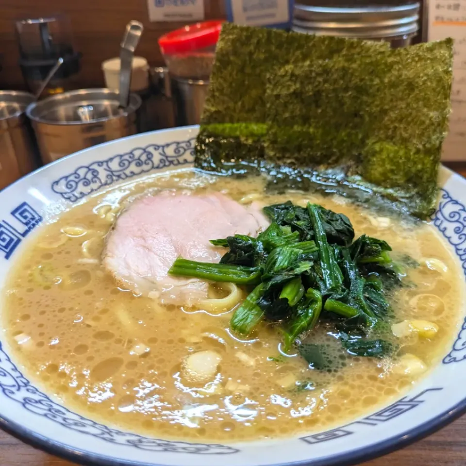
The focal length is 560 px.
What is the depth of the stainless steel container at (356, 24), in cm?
34.7
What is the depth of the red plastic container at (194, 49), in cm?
38.1
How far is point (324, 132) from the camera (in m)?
0.354
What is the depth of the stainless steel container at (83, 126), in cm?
38.3
